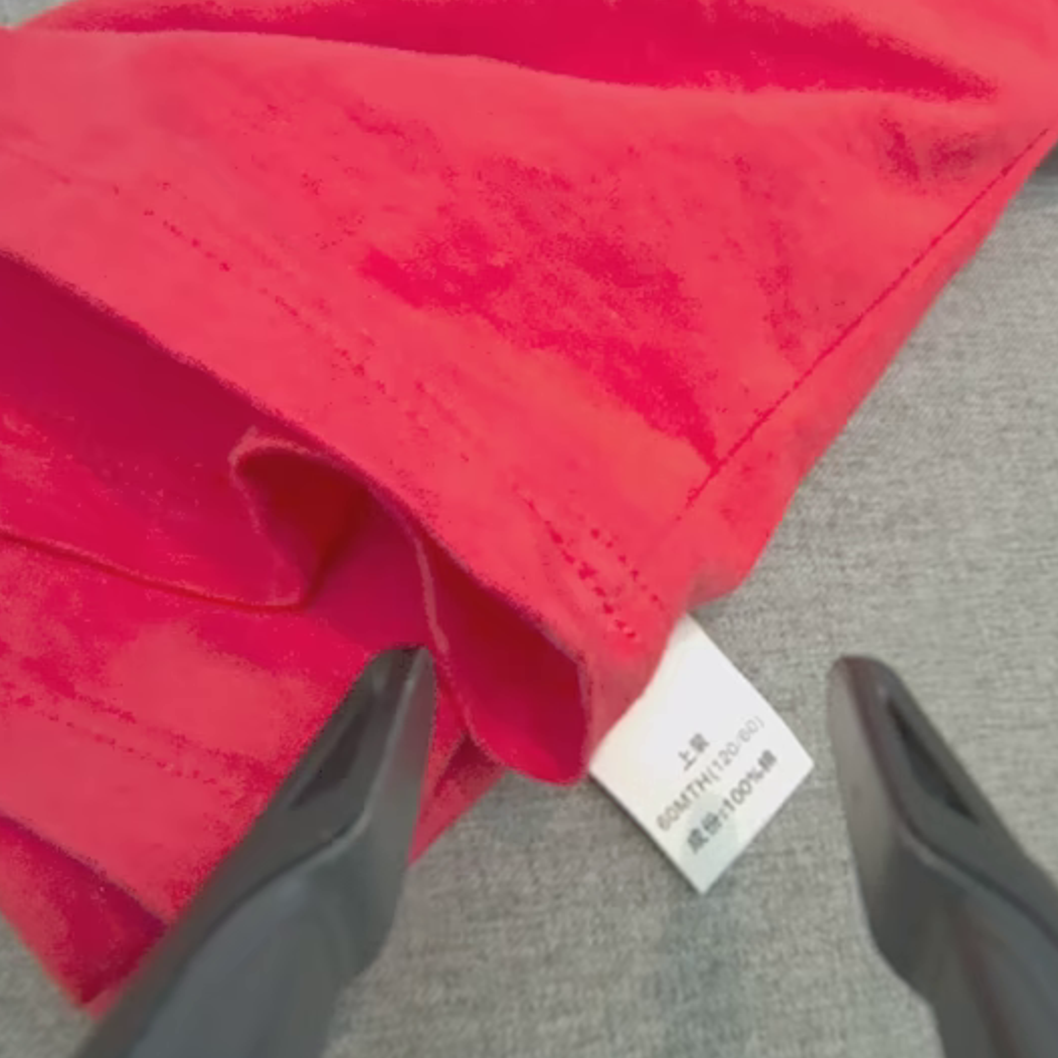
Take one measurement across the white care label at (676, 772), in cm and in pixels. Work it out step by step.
Real span ≈ 2.5 cm
Edge pixels: (629, 816), (761, 694)
Span in pixels = √((761 - 629)² + (816 - 694)²) = 180 px
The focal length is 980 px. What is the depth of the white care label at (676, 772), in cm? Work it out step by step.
Depth = focal length · real span / span in pixels = 980 · 2.5 / 180 = 13.6 cm
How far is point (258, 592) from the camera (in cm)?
12.6
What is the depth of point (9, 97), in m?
0.112
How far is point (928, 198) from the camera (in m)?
0.143
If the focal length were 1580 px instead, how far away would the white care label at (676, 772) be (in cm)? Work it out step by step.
Depth = focal length · real span / span in pixels = 1580 · 2.5 / 180 = 21.9 cm
